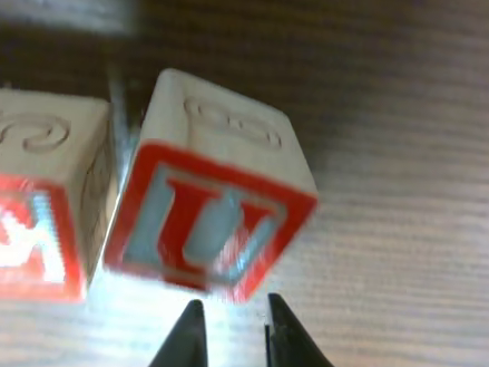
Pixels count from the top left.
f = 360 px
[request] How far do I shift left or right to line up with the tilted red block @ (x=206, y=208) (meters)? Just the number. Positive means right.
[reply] -0.003
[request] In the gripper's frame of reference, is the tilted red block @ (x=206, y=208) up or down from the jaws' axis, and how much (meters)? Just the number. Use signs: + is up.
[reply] 0.044
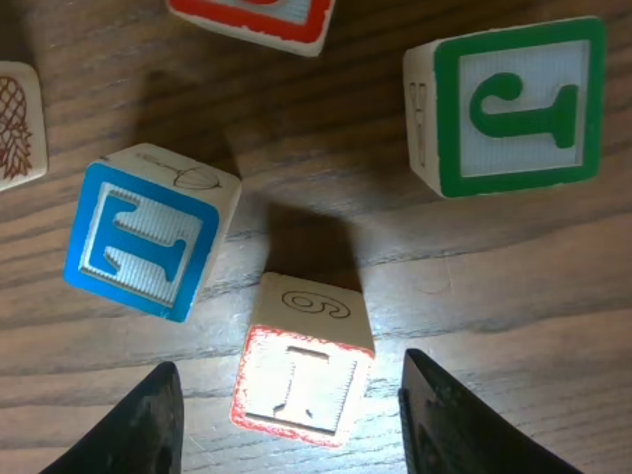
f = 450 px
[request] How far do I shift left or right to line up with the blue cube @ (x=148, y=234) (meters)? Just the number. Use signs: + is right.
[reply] -0.028
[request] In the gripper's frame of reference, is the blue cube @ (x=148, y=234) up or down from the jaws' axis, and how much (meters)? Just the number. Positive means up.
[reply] 0.030
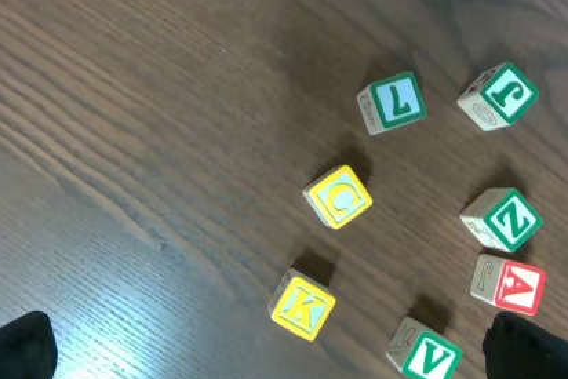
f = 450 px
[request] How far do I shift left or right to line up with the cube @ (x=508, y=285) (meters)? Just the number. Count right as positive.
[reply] 0.151
